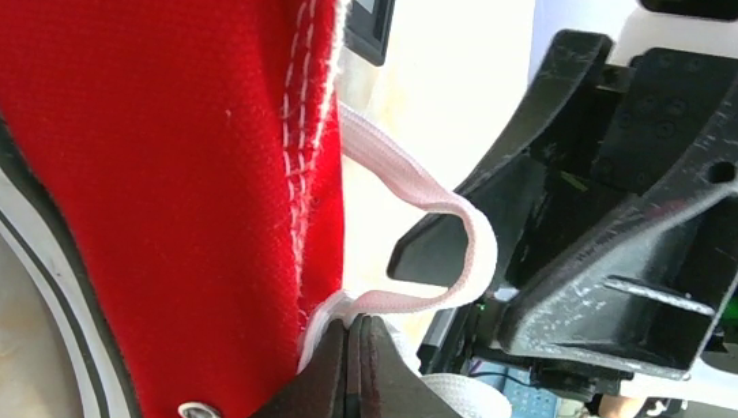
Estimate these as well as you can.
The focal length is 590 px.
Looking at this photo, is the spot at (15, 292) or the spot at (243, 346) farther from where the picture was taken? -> spot at (15, 292)
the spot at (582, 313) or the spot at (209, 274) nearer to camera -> spot at (209, 274)
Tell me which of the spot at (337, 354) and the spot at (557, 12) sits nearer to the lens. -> spot at (337, 354)
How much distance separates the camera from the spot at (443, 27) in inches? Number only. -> 14.3
